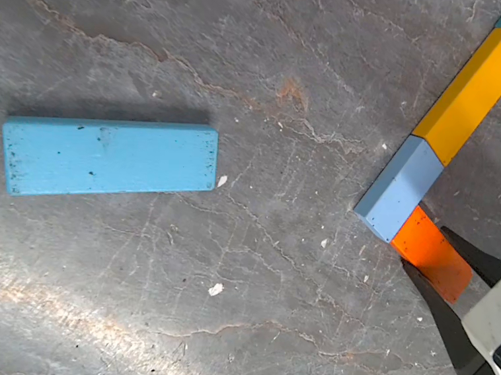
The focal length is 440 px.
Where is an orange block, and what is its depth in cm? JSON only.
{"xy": [421, 241], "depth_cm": 30.1}
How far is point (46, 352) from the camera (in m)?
0.22
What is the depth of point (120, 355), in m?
0.23
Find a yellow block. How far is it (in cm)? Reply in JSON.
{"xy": [496, 63], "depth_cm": 28.7}
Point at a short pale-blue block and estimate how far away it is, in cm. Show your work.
Position in the image: (64, 156)
Edge pixels: (110, 121), (110, 192)
Size in the image = 192 - 121 = 71 px
True size ~ 3.0 cm
Distance from the camera = focal length * true size / size in the image = 440 * 3.0 / 71 = 18.6 cm
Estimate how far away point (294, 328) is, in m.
0.29
